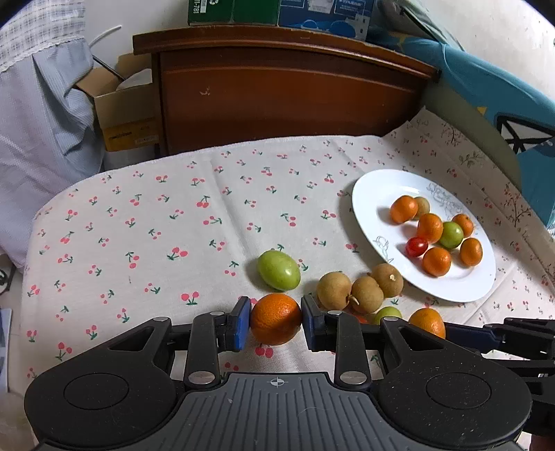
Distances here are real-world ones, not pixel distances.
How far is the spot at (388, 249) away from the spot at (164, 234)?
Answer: 8.3 inches
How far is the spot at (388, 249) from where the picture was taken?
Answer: 9.0 inches
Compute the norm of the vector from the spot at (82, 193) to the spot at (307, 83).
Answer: 13.4 inches
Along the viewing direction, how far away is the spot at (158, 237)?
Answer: 8.7 inches
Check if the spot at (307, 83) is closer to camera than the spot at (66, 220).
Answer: no
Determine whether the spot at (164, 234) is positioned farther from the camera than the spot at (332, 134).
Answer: no
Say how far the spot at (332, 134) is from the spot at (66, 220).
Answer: 16.4 inches
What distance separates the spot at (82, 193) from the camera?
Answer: 9.3 inches
